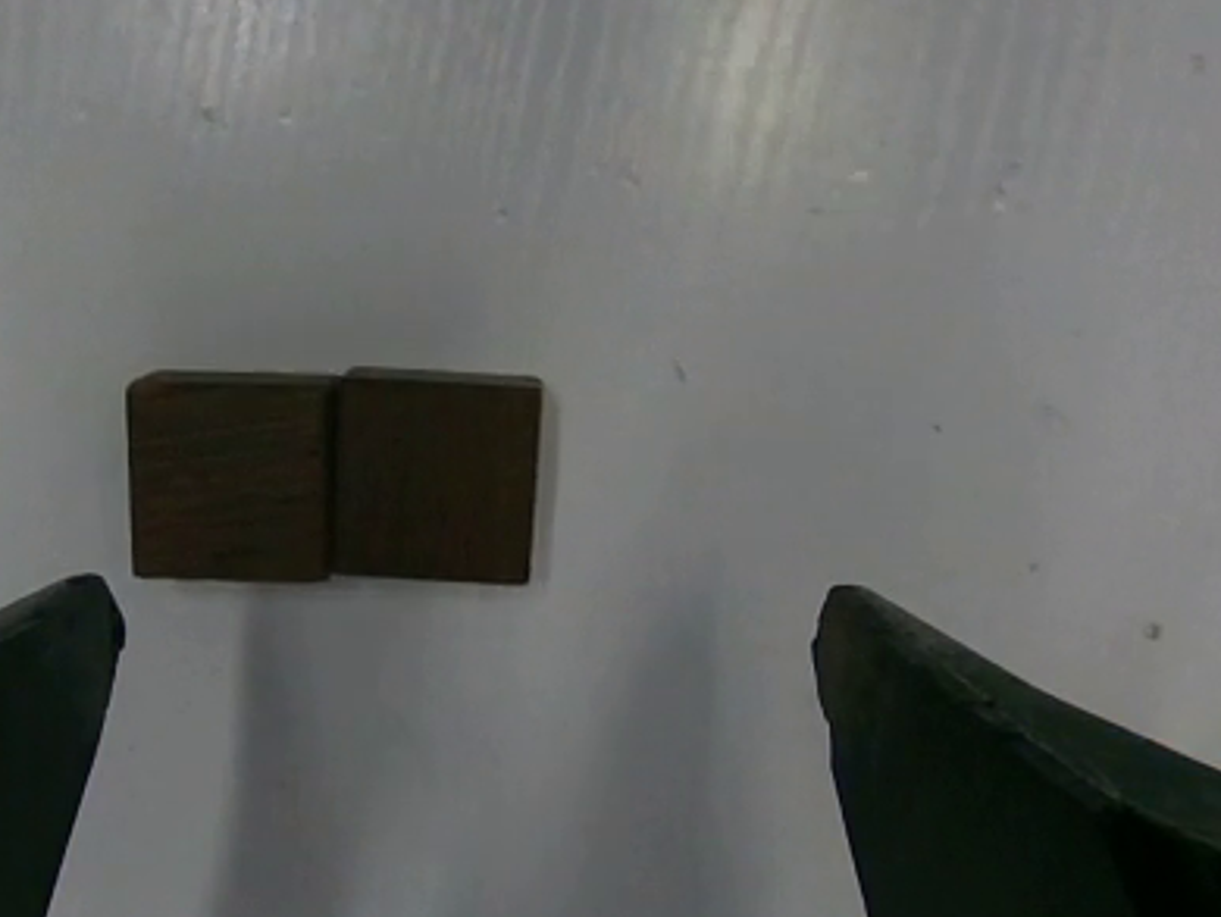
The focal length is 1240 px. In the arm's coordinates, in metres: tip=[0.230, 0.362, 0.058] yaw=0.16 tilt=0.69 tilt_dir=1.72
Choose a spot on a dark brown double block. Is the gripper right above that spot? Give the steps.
Dark brown double block: at (333, 474)
Going straight down, the gripper lands at: (470, 543)
Offset right in the picture: about -0.020 m
Offset up in the picture: about 0.010 m
Picture right, in the arm's axes = (cos(yaw), sin(yaw)) = (cos(0.16), sin(0.16)) = (0.987, 0.159)
Picture up, in the arm's axes = (-sin(yaw), cos(yaw)) = (-0.159, 0.987)
Move = offset right * picture right + offset up * picture up = -0.020 * (0.987, 0.159) + 0.010 * (-0.159, 0.987) = (-0.021, 0.007) m
New position = tip + move = (0.230, 0.362) + (-0.021, 0.007) = (0.209, 0.369) m
Distance to move = sqrt((-0.021)^2 + 0.007^2) = 0.022 m
Lined up (within 0.02 m)? 0.022 >= 0.02, so no
